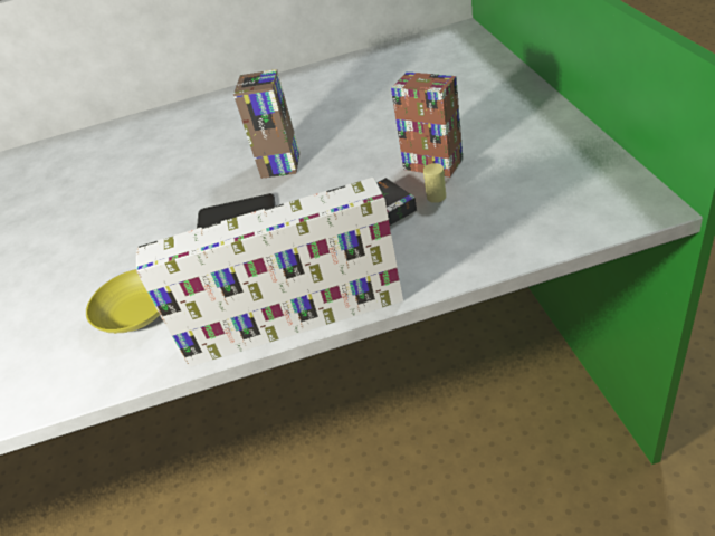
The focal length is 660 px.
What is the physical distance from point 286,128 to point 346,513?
85.1 cm

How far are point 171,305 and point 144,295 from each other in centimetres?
23.4

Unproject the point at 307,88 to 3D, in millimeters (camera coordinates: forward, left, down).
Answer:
(1539, 116, -419)

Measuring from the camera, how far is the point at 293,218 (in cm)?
84.6

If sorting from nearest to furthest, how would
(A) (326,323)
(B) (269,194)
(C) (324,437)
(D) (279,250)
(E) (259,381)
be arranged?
(D) (279,250), (A) (326,323), (B) (269,194), (C) (324,437), (E) (259,381)

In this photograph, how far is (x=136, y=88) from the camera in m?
1.569

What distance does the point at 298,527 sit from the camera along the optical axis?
1.468 m

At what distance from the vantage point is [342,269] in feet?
2.962

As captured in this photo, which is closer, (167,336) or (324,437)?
(167,336)

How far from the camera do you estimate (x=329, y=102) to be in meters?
1.472

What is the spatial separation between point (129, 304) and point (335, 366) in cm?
81.5

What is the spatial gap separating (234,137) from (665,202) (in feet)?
2.843

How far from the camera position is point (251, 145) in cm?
123.6

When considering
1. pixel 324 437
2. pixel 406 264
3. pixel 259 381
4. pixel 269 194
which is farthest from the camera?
pixel 259 381

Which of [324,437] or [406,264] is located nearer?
[406,264]

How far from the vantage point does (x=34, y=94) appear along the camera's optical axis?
151.8 cm

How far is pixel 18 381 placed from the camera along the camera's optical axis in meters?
0.989

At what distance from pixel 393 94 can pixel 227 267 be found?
45.8cm

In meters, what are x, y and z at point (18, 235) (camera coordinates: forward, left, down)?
(1.291, 0.665, -0.065)

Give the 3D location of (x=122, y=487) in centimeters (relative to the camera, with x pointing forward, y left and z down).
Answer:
(162.8, 58.1, 54.3)

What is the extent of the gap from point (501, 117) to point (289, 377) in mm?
904

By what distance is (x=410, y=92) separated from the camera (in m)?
1.098

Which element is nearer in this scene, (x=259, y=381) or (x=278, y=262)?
(x=278, y=262)
